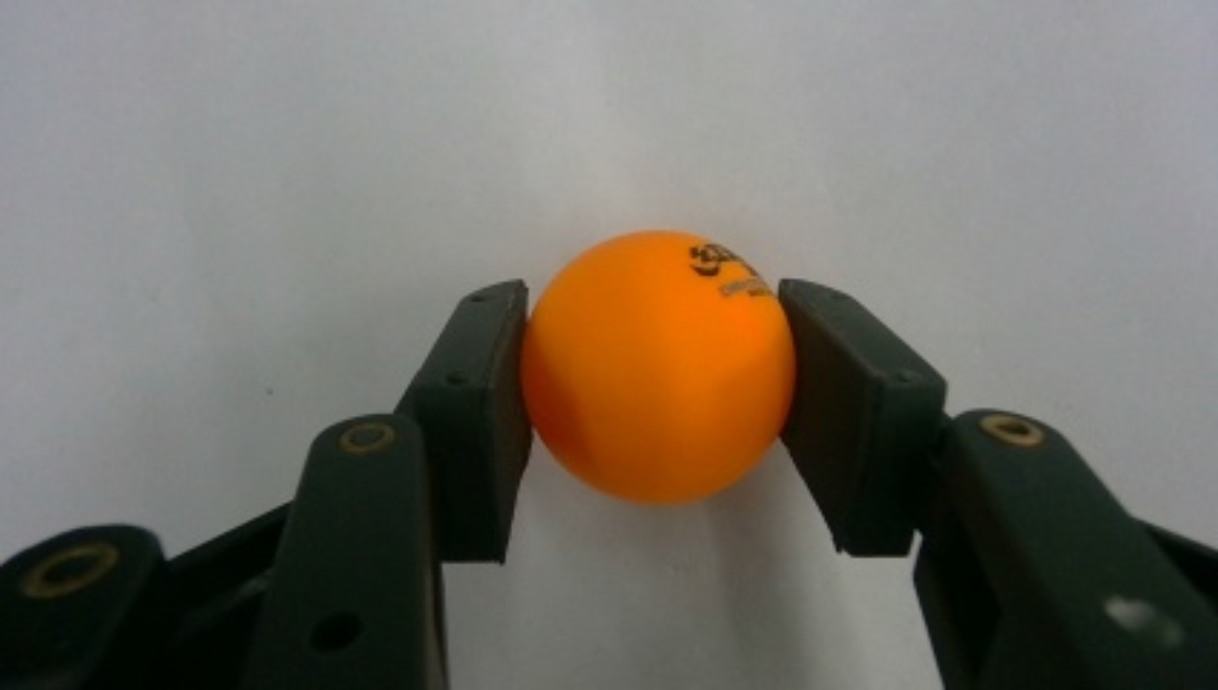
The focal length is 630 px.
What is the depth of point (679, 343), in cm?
8.4
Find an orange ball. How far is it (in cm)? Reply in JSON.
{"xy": [656, 357], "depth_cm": 8.4}
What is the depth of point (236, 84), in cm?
12.1
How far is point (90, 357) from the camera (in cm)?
11.7
